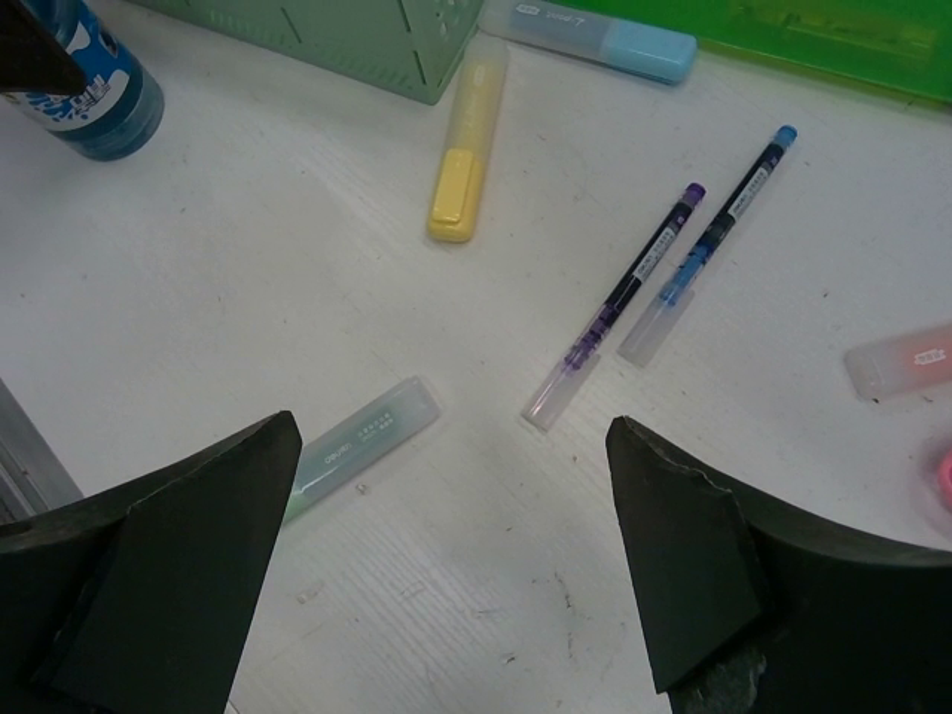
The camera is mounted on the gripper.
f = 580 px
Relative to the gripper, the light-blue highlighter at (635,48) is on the right.
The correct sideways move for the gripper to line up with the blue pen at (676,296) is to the right.
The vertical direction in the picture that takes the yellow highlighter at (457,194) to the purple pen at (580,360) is down.
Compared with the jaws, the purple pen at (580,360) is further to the right in the image.
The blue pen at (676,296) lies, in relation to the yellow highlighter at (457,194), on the right side of it in the image.
